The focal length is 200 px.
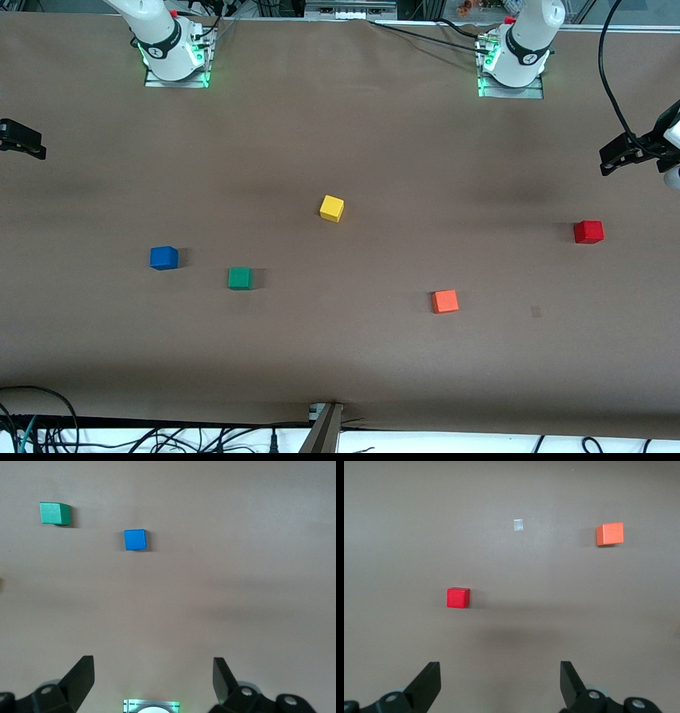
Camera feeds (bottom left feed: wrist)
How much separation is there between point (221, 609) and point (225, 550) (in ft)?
0.581

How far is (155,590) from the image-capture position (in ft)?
1.950

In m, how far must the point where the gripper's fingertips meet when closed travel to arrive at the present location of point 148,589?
0.436

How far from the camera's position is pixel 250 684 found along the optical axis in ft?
2.262

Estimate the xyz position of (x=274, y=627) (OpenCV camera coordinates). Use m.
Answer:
(0.330, 0.123, 0.631)

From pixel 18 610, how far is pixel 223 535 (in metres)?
0.640

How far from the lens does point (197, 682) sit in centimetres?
68.5

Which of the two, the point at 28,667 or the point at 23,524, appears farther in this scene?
the point at 28,667

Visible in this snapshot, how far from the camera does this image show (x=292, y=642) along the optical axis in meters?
0.648

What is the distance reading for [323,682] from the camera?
0.690 metres

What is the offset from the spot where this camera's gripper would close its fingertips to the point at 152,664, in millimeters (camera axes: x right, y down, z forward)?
(-44, 193, 499)

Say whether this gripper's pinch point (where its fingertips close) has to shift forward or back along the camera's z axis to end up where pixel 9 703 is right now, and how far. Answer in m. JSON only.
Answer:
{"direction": "back", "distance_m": 0.067}

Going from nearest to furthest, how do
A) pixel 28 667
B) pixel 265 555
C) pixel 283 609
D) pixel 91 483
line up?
pixel 91 483, pixel 265 555, pixel 283 609, pixel 28 667

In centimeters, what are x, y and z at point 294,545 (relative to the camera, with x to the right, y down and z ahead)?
(35.1, -11.9, 56.4)

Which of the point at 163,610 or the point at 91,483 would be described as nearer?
the point at 91,483

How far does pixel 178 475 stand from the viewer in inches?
20.19

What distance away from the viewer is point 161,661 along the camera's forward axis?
25.99 inches

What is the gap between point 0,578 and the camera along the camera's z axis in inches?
22.77

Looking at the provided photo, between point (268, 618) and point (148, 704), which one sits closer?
point (268, 618)

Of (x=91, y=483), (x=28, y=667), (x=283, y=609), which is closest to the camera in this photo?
(x=91, y=483)

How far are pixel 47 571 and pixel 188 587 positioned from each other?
40.8 cm

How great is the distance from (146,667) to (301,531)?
0.615 metres

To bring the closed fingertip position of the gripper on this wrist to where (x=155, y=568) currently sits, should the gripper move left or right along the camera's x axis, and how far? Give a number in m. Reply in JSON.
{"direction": "left", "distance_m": 0.028}

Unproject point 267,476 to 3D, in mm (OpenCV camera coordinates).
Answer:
(252, -285, 516)

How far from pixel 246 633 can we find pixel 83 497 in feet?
1.998

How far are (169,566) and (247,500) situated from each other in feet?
0.884

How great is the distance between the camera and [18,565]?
0.569 meters
